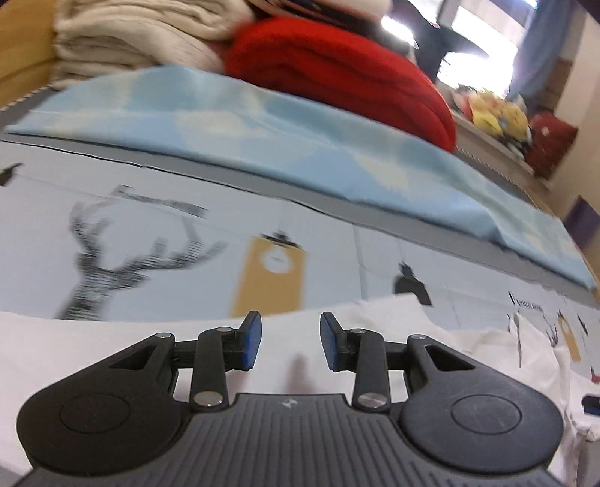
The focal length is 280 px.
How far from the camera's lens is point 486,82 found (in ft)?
4.40

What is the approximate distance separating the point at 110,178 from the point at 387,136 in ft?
1.66

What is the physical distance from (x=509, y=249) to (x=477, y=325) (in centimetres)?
31.6

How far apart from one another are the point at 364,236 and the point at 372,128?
28.7 centimetres

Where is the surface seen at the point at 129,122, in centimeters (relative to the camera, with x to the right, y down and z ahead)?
(-27.5, -21.7, 37.5)

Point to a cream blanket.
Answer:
(131, 33)

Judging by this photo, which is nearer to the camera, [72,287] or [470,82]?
[72,287]

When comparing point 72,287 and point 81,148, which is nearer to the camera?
point 72,287

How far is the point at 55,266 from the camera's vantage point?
19.4 centimetres

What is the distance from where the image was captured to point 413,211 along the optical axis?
0.43m

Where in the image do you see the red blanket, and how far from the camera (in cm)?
(337, 75), 46.5 cm

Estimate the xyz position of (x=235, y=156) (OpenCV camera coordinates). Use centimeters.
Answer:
(-8.3, -13.7, 38.4)

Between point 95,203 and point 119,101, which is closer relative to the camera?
point 95,203

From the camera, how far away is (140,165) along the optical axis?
33.5 centimetres

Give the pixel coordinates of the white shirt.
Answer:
[113, 348]

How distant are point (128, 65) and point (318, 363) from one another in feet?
2.25

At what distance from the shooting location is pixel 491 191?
589 mm

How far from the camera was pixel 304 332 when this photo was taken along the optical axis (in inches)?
9.12

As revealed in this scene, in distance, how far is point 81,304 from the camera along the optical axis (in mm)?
182

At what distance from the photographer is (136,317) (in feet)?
0.64
